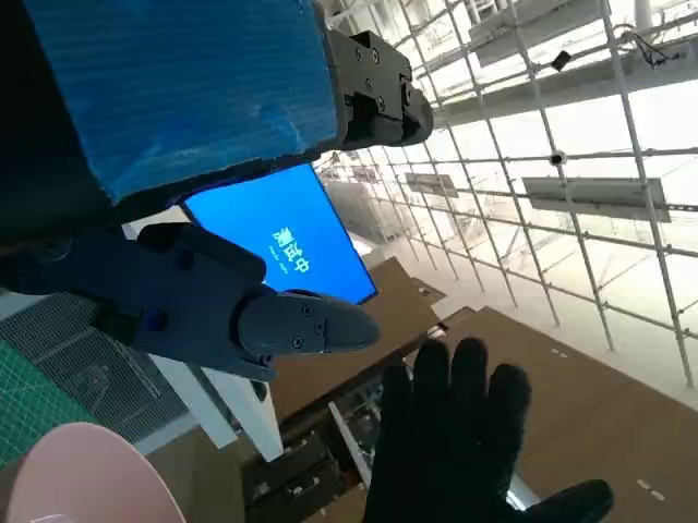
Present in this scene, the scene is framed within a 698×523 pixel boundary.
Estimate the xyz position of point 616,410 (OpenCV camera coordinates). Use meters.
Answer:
(1.526, 0.828, 2.401)

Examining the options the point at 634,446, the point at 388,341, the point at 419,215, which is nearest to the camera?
the point at 634,446

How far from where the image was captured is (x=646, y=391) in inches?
96.75

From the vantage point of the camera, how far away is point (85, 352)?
124.4cm

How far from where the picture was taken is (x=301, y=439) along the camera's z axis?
3258 millimetres

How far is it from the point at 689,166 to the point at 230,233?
252.8 centimetres

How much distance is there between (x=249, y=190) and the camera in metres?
1.082

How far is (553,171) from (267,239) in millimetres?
2774

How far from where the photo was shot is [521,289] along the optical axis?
13.239 feet

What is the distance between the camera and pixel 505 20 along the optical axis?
2709mm

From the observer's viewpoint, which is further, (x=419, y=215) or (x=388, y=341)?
(x=419, y=215)

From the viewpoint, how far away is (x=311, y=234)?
1.175 metres

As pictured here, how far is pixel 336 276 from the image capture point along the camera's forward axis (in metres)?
1.227

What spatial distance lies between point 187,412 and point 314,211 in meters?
0.750

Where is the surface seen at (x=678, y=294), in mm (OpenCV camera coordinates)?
(2160, 198, 2760)

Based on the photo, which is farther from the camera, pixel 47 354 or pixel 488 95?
pixel 488 95

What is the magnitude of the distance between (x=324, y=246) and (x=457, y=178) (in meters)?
3.489

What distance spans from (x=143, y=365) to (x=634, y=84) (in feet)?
8.347

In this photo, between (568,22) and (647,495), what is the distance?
242.3cm

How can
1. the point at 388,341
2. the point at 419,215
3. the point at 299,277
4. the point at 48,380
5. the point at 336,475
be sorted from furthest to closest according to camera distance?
the point at 419,215 → the point at 388,341 → the point at 336,475 → the point at 299,277 → the point at 48,380

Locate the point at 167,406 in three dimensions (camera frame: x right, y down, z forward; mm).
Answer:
(-557, 441, 1314)

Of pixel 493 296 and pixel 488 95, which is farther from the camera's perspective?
pixel 493 296

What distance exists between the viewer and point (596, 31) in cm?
226.2
